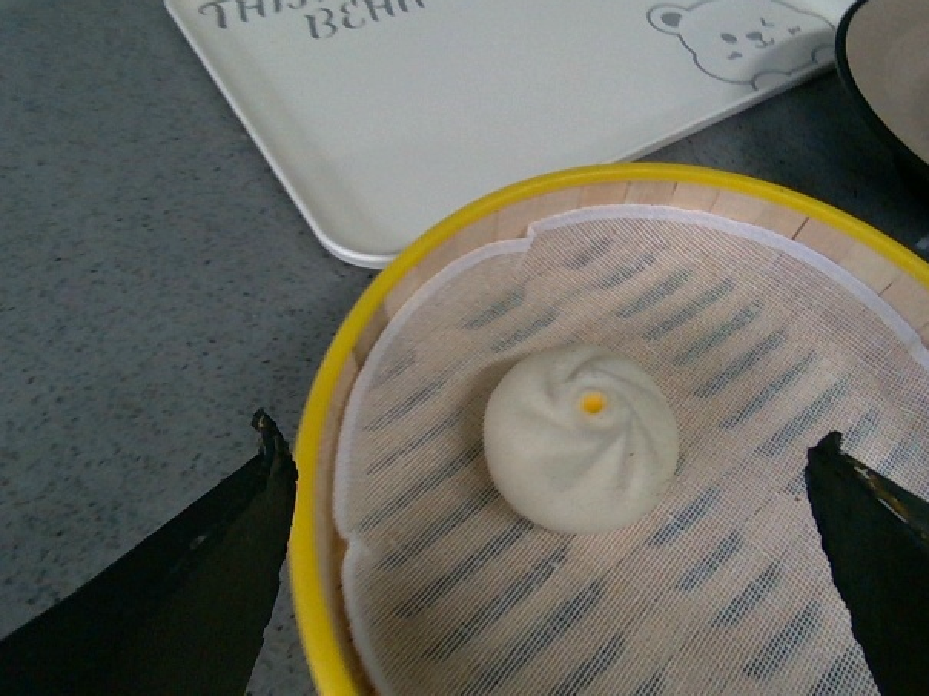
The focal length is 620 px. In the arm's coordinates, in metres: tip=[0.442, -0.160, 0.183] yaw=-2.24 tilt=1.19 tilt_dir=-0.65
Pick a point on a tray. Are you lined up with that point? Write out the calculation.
Tray: at (401, 89)
Where the gripper would land if it went straight down: (530, 607)
Offset right in the image: about -0.061 m
Offset up in the image: about 0.267 m
Image right, in the arm's axes = (cos(yaw), sin(yaw)) = (cos(-2.24), sin(-2.24)) = (-0.620, -0.784)
Image up, in the arm's axes = (-sin(yaw), cos(yaw)) = (0.784, -0.620)
Move = offset right * image right + offset up * image up = -0.061 * (-0.620, -0.784) + 0.267 * (0.784, -0.620) = (0.247, -0.118) m
Target = tip + move = (0.442, -0.160) + (0.247, -0.118) = (0.689, -0.278) m
Distance to move = sqrt(0.247^2 + (-0.118)^2) = 0.274 m
Lined up (within 0.02 m)? 0.274 >= 0.02, so no
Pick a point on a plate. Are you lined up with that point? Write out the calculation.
Plate: at (909, 39)
Where the gripper would land if it went straight down: (530, 607)
Offset right in the image: about 0.215 m
Offset up in the image: about 0.286 m
Image right, in the arm's axes = (cos(yaw), sin(yaw)) = (cos(-2.24), sin(-2.24)) = (-0.620, -0.784)
Image up, in the arm's axes = (-sin(yaw), cos(yaw)) = (0.784, -0.620)
Move = offset right * image right + offset up * image up = 0.215 * (-0.620, -0.784) + 0.286 * (0.784, -0.620) = (0.091, -0.346) m
Target = tip + move = (0.442, -0.160) + (0.091, -0.346) = (0.533, -0.506) m
Distance to move = sqrt(0.091^2 + (-0.346)^2) = 0.358 m
Lined up (within 0.02 m)? 0.358 >= 0.02, so no
